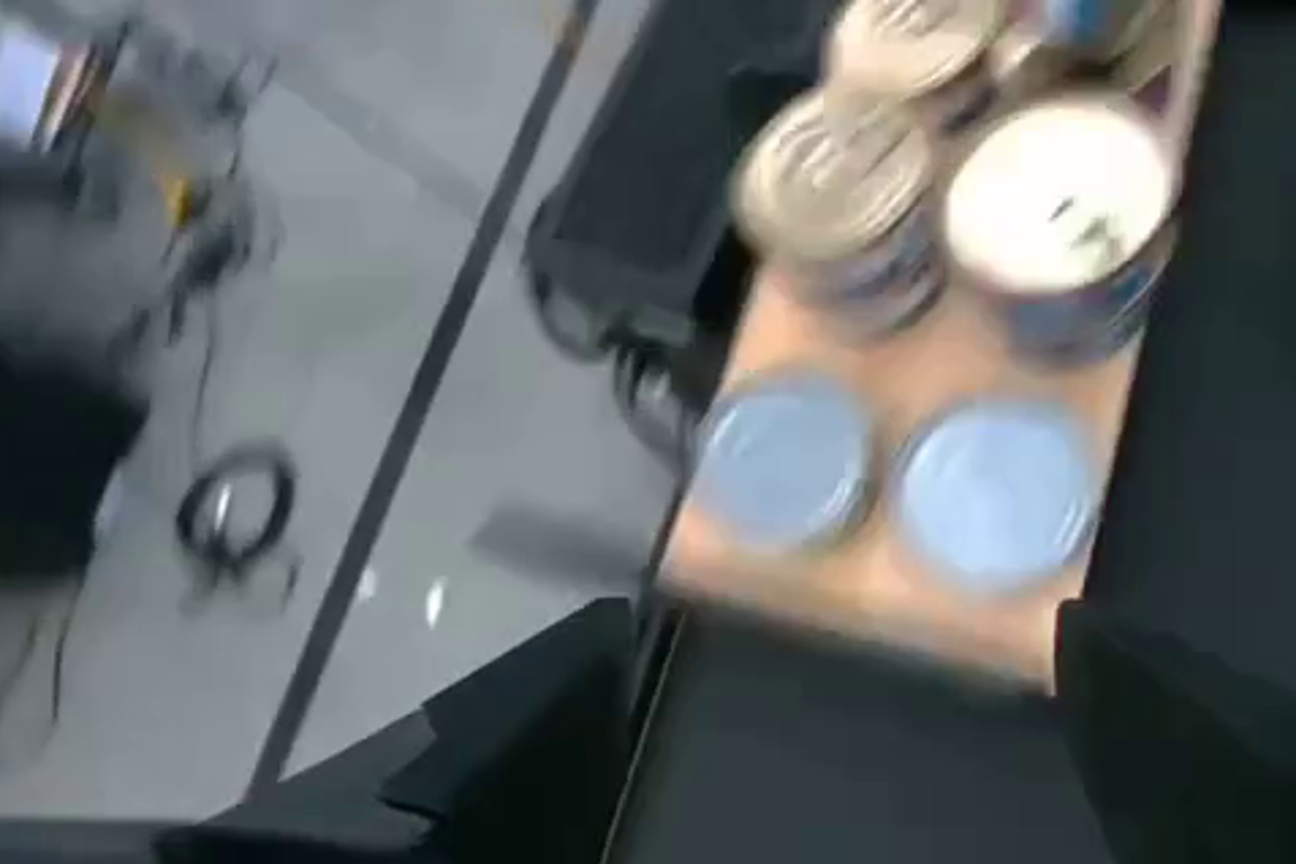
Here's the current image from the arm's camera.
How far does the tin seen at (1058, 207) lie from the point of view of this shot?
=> ~0.333 metres
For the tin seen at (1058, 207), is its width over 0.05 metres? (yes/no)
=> yes
